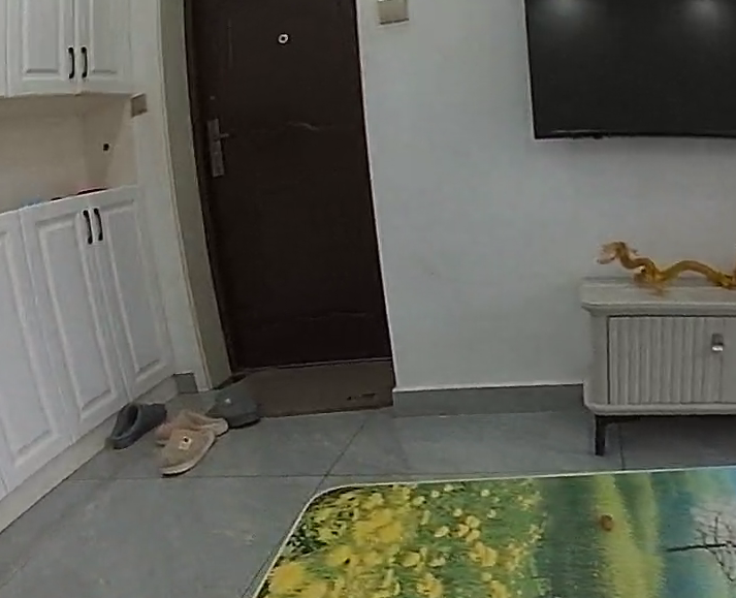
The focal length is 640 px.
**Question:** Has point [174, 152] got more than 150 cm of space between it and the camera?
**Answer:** yes

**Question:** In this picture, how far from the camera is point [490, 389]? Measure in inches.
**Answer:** about 75.2 in

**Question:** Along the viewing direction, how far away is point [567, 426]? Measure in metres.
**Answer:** about 1.756 m

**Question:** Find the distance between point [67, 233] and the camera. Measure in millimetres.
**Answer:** about 2181 mm

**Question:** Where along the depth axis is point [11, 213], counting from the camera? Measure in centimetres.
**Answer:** about 191.7 cm

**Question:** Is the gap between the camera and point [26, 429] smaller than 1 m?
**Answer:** no

